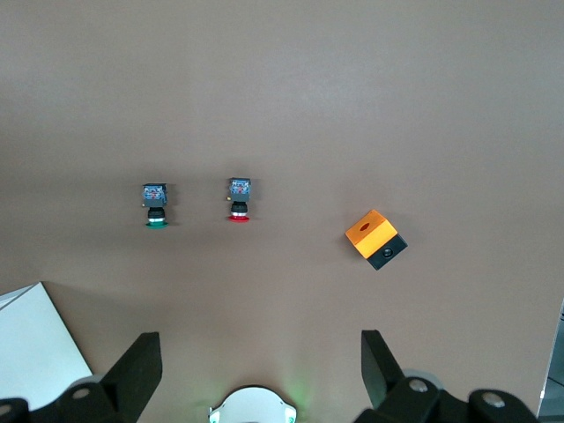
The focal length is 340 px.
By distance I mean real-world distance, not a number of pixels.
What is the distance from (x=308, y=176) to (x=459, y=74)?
32.0 cm

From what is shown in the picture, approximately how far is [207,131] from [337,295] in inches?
16.03

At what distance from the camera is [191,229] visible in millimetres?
640

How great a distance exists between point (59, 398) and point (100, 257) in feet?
2.007

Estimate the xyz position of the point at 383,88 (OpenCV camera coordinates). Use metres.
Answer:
(0.174, -0.218, 0.594)

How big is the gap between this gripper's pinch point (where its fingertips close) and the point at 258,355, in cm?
61.0

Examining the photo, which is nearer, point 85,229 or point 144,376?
point 144,376

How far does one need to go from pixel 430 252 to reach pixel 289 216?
0.296 meters

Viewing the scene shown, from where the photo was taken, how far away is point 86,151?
59.1 centimetres

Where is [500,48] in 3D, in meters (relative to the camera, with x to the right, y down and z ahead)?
(0.378, -0.286, 0.589)

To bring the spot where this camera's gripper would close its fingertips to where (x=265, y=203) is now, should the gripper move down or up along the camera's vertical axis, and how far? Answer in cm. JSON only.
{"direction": "up", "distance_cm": 7.8}

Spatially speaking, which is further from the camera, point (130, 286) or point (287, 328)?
point (287, 328)

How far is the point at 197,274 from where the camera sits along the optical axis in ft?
2.180

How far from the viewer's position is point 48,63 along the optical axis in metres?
0.552

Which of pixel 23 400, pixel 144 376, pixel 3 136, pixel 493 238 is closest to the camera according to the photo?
pixel 23 400

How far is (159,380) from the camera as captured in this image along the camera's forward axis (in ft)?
0.494

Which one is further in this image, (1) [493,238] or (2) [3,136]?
(1) [493,238]

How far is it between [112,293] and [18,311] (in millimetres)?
146

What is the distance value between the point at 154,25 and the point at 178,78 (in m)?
0.088

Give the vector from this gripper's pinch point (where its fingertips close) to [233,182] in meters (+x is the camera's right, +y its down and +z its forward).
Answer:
(-0.077, -0.112, 0.434)

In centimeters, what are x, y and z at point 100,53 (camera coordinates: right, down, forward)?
(-30.0, -26.1, 55.3)

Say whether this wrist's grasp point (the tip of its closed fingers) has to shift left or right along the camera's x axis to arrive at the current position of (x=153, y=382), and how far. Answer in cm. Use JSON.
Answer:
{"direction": "left", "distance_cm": 4.4}

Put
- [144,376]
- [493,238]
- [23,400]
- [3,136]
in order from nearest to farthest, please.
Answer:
[23,400] < [144,376] < [3,136] < [493,238]

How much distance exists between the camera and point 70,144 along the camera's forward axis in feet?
1.924

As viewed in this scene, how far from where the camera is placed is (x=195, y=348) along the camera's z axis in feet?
2.321

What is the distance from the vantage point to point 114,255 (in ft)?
2.109

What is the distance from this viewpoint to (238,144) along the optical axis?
23.80 inches
